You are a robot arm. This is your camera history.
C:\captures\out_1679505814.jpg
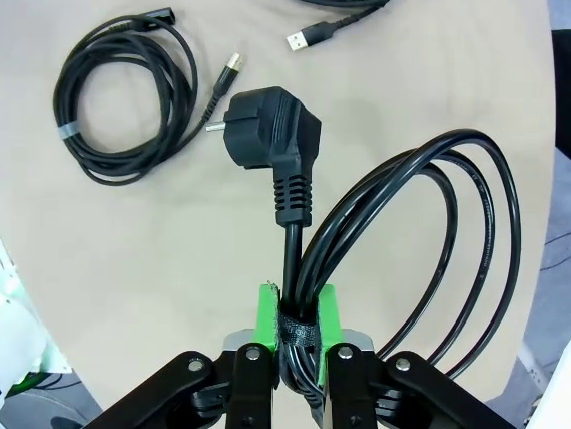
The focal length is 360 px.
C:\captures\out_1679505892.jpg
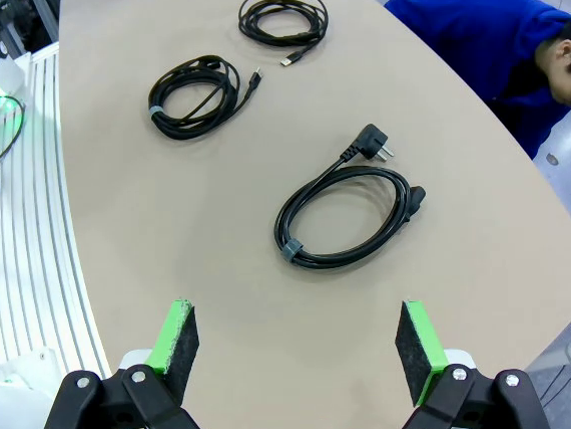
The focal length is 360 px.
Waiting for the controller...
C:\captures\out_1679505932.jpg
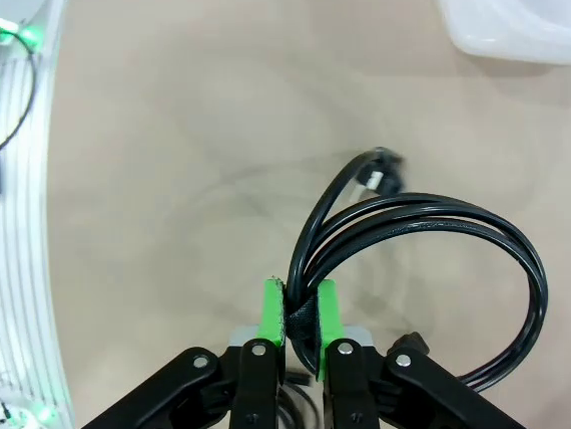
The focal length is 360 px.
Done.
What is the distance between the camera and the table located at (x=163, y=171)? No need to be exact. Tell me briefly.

The table located at (x=163, y=171) sits about 28 cm away.

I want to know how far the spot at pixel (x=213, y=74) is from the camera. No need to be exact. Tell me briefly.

Around 27 cm.

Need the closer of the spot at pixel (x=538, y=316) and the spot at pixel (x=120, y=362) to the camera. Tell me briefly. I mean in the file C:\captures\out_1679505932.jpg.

Going with the spot at pixel (x=538, y=316).

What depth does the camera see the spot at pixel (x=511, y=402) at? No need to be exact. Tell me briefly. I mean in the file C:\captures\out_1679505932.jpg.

It's 28 cm away.

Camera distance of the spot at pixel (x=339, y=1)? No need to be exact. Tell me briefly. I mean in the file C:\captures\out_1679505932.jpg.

Somewhere near 26 cm.

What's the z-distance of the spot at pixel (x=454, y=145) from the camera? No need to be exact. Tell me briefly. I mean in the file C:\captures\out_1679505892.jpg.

44 cm, roughly.

